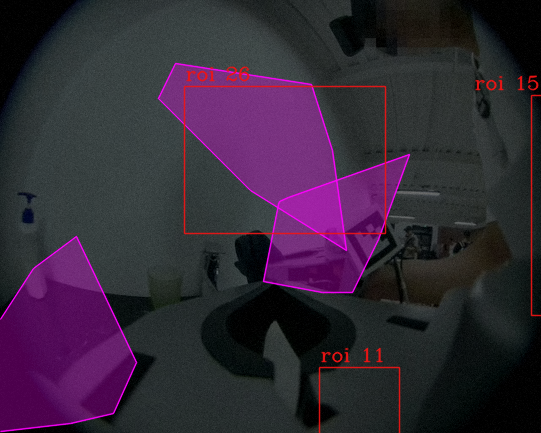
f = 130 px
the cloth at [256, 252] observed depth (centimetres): 19.2
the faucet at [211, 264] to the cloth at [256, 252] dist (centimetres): 16.0
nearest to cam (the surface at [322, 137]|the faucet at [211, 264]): faucet at [211, 264]
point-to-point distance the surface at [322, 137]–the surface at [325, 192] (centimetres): 39.5
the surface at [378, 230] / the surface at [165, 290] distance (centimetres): 38.5
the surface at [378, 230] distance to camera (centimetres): 12.6
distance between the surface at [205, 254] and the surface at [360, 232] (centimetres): 31.4
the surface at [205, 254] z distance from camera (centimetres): 28.2
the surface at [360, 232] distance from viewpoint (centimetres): 13.2
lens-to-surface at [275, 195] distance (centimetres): 51.1
